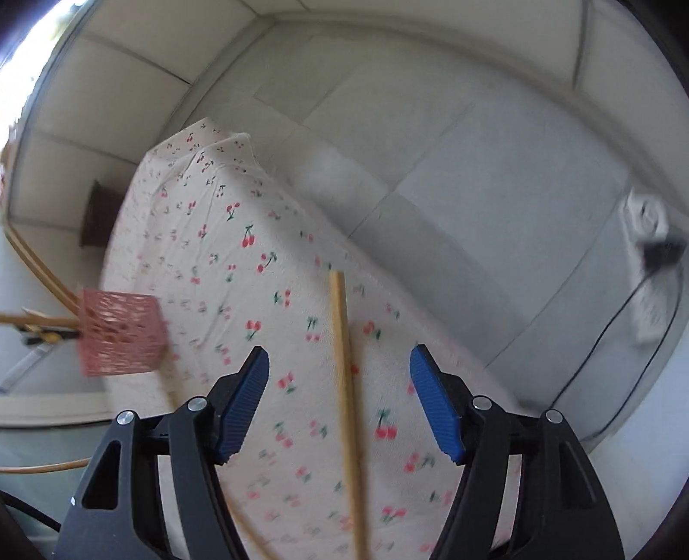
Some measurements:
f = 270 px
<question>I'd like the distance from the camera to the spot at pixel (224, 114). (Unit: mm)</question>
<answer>694 millimeters</answer>
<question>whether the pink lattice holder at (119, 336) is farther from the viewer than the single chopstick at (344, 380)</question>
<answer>yes</answer>
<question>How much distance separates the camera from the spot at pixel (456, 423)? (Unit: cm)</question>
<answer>6.6 centimeters</answer>
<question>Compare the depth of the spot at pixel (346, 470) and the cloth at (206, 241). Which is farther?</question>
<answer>the cloth at (206, 241)</answer>
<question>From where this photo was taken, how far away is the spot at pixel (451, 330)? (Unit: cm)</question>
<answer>35.5 centimeters</answer>
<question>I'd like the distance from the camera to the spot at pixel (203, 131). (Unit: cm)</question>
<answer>32.2 centimeters</answer>
